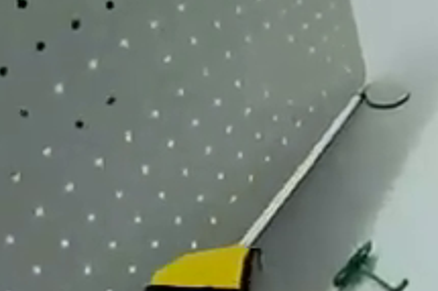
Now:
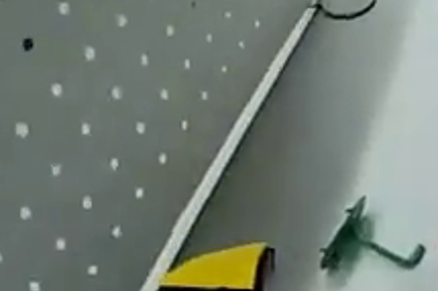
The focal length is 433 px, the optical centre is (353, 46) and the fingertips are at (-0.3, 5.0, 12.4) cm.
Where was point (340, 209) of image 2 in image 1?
[352, 249]
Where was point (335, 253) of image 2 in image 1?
[342, 280]
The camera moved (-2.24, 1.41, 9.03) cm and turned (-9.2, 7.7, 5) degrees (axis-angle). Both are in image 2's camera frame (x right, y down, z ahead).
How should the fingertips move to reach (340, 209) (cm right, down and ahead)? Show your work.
Same point in image 1: (352, 249)
Lens distortion: too large to triangulate
Estimated depth ≈ 23.0 cm
Right of the camera ≈ -0.7 cm
Down from the camera ≈ 9.1 cm
From the fingertips = (right, down, depth) - fingertips = (-0.7, 9.1, 23.0) - (-0.3, 5.0, 12.4) = (-0.4, 4.1, 10.6) cm
If I closed now, would that point be between the fingertips? no
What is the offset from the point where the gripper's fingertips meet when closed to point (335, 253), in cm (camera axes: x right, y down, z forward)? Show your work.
Same point in image 1: (342, 280)
Lens distortion: too large to triangulate
Estimated depth ≈ 20.1 cm
Right of the camera ≈ -0.9 cm
Down from the camera ≈ 10.5 cm
From the fingertips = (right, down, depth) - fingertips = (-0.9, 10.5, 20.1) - (-0.3, 5.0, 12.4) = (-0.6, 5.5, 7.7) cm
If I closed now, would that point be between the fingertips? no
